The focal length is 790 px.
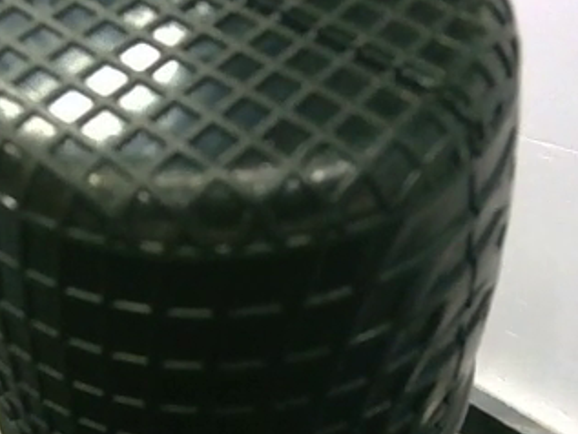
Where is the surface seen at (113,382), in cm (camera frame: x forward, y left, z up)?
(5.7, 1.3, -1.2)

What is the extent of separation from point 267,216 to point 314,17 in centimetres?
1.7

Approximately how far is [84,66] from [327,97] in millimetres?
17

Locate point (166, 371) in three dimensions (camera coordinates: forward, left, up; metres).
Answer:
(0.055, 0.009, -0.011)

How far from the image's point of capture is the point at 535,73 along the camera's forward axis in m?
0.733

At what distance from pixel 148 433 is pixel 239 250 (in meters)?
0.019

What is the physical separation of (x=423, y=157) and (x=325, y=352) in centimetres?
1.5

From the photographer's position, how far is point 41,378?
0.059 meters

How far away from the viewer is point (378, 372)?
0.060m

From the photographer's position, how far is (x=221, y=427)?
59 millimetres

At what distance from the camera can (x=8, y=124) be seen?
0.175 feet

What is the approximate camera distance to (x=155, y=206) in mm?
50

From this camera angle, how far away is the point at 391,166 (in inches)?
2.11

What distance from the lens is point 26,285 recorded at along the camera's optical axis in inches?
2.15

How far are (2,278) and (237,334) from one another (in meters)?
0.018

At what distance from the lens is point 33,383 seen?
6.1 cm

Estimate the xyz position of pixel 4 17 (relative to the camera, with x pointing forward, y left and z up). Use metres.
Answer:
(0.059, 0.021, 0.015)
